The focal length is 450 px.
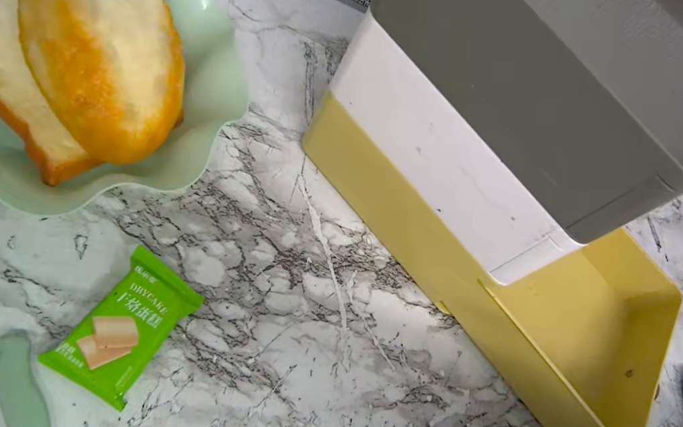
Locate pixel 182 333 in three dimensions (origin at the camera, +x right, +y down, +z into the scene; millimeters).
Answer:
(-106, 74, 296)

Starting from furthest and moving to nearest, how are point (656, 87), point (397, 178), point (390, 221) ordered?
point (390, 221) → point (397, 178) → point (656, 87)

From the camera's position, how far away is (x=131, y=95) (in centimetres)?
27.4

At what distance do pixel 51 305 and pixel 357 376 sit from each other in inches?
8.24

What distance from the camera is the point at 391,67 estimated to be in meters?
0.282

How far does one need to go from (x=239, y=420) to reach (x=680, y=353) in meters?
0.480

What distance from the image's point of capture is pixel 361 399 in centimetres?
32.9

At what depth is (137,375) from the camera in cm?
26.3

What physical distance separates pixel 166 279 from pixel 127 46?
140 millimetres

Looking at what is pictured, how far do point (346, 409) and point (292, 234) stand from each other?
0.422 ft

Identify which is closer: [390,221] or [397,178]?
[397,178]

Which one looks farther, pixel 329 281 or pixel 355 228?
pixel 355 228

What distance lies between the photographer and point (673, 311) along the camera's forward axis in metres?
0.441

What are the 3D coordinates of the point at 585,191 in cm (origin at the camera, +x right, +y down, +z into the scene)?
(13.1, -1.1, 24.6)

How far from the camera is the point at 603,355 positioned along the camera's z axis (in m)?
0.445

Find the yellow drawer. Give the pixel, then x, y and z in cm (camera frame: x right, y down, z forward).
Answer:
[604,331], at (26.3, 11.1, 45.9)

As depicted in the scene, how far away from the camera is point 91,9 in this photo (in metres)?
0.260

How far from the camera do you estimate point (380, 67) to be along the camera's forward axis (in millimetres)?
288
